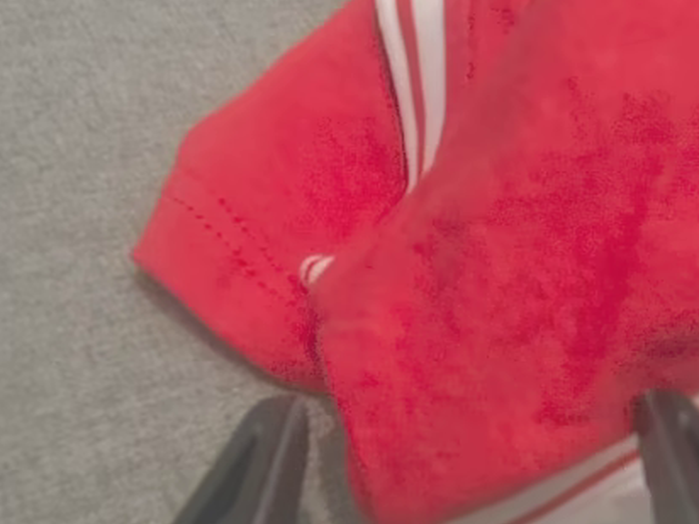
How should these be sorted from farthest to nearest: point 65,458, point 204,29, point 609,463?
point 204,29, point 65,458, point 609,463

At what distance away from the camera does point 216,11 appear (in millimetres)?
209

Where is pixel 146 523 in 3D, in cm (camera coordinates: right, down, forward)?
(-2.9, 3.7, 12.1)

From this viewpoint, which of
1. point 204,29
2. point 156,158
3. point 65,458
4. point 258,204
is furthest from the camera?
point 204,29

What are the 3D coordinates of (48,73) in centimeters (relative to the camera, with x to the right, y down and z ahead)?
(-6.1, -3.8, 18.7)

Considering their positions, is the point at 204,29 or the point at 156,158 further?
the point at 204,29

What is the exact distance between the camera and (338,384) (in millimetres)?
115

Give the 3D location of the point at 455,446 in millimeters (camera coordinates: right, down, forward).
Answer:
(13, 24, 106)

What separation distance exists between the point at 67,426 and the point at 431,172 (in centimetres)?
6.6

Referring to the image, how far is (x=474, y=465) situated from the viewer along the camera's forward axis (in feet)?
0.34

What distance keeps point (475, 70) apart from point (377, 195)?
0.03 meters

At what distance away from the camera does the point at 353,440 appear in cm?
11.1

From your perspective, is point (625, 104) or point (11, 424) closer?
point (625, 104)

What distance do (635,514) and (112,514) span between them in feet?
0.24

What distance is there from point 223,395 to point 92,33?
0.10 meters

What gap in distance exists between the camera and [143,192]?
16.4 cm

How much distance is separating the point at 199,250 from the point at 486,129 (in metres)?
0.05

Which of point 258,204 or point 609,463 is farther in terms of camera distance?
point 258,204

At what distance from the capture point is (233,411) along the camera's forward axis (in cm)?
13.4

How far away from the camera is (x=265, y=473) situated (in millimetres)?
91

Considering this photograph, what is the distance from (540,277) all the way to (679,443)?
29 mm

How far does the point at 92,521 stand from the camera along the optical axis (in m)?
0.12

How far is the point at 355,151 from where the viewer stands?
15.5 cm
